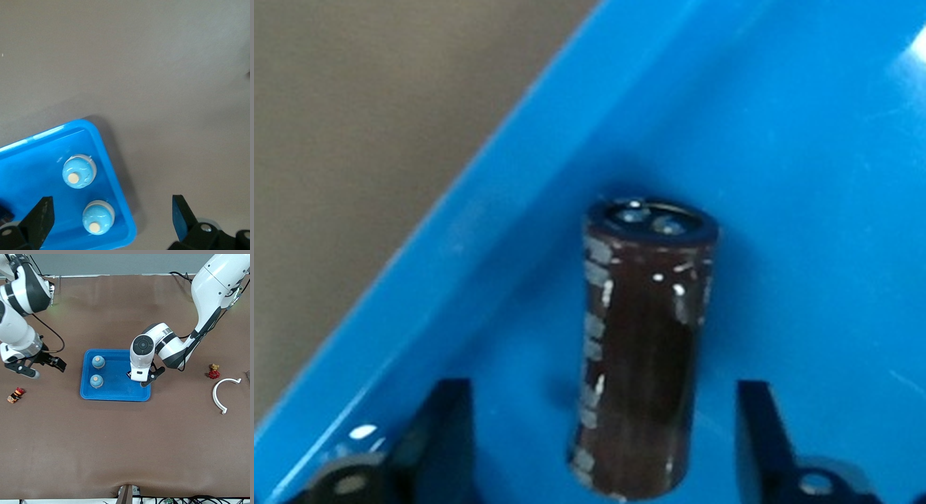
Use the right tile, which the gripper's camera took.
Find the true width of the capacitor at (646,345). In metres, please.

Roughly 0.023m.

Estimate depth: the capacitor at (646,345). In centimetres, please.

14.5cm, roughly.

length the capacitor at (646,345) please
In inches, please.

That's around 2.5in.

